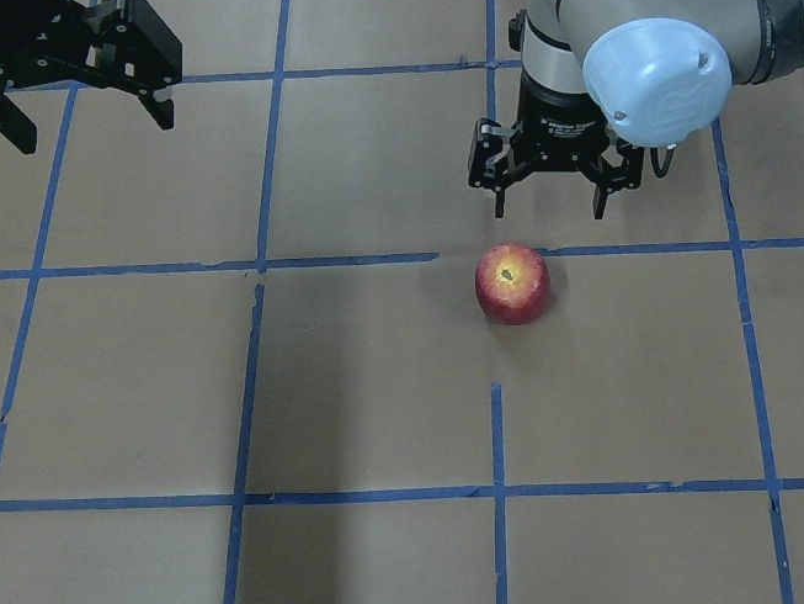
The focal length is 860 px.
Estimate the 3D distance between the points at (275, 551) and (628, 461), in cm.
33.1
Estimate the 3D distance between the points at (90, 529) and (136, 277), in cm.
25.3
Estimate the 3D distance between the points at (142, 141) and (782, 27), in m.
0.72
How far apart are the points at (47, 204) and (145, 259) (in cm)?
14.2
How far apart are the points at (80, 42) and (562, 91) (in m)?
0.33
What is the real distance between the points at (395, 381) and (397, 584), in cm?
18.5
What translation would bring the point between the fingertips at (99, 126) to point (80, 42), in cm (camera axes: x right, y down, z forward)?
2.7, -3.2, -8.6
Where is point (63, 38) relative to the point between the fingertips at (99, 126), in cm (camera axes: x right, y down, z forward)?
2.1, -3.2, -9.2
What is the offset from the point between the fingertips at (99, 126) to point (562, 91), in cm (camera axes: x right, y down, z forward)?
30.9, -4.1, 8.9
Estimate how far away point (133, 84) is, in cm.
50.8
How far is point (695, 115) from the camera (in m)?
0.51
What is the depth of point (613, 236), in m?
0.89
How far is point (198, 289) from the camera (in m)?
0.89
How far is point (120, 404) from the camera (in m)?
0.84
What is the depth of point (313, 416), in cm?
82.8
